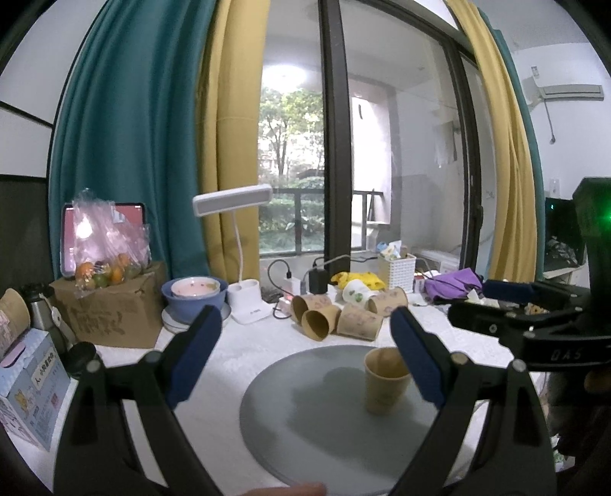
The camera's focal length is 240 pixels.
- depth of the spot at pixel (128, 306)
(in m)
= 0.337
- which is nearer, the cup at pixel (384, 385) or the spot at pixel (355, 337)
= cup at pixel (384, 385)
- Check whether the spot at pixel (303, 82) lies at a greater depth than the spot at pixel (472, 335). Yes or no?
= Yes.
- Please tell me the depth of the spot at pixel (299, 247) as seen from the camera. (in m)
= 0.800
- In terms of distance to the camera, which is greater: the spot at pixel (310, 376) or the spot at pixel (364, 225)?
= spot at pixel (364, 225)
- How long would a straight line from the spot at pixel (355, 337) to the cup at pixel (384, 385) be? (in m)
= 0.242
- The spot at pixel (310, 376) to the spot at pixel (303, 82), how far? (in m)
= 0.852
